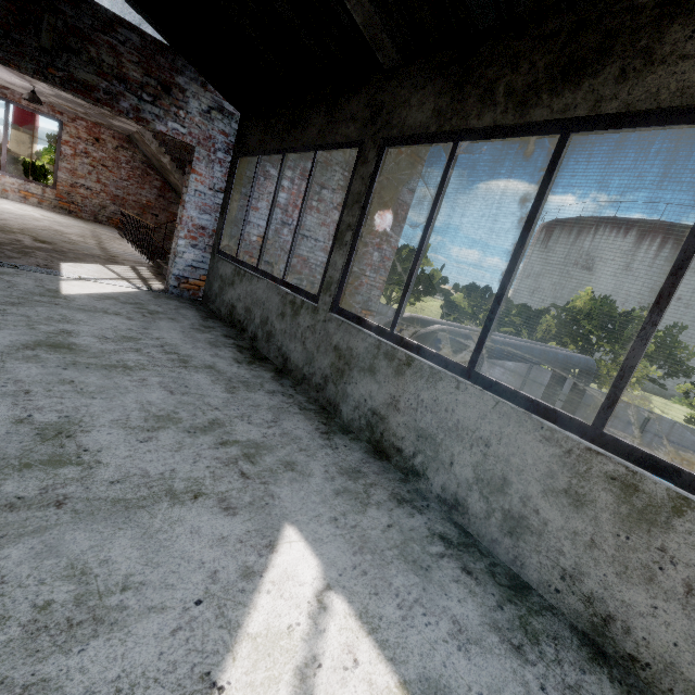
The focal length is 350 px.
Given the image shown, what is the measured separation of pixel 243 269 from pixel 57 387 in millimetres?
2843

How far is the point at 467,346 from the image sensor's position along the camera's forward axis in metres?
7.12

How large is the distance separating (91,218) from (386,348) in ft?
47.8

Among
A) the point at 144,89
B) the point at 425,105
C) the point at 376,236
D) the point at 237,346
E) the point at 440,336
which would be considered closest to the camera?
the point at 425,105

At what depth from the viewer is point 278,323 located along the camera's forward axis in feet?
12.8

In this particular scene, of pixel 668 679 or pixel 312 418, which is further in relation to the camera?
pixel 312 418

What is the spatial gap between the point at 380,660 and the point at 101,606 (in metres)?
0.96

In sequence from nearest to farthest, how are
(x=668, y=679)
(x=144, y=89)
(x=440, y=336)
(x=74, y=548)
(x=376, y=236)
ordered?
(x=74, y=548), (x=668, y=679), (x=144, y=89), (x=440, y=336), (x=376, y=236)

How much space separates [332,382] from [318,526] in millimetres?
1489

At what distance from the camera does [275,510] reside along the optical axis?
1766mm

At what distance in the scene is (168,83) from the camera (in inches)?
181

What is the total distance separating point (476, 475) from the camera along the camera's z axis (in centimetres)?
207

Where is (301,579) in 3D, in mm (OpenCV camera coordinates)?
(-192, 962, 1442)

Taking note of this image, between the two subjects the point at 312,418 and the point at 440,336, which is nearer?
the point at 312,418

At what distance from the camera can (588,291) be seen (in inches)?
835

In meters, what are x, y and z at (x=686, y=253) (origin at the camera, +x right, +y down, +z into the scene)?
(1.45, -0.40, 1.48)

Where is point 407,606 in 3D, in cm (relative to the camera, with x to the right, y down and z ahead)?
(26, 110, 147)

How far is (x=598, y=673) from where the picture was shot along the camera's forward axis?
1.44 m

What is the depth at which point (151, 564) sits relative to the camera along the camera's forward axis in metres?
1.31

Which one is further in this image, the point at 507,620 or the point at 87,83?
the point at 87,83

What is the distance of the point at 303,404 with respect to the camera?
10.1 feet

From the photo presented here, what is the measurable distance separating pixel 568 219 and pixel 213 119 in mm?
94255

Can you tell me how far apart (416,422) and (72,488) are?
1.91 m
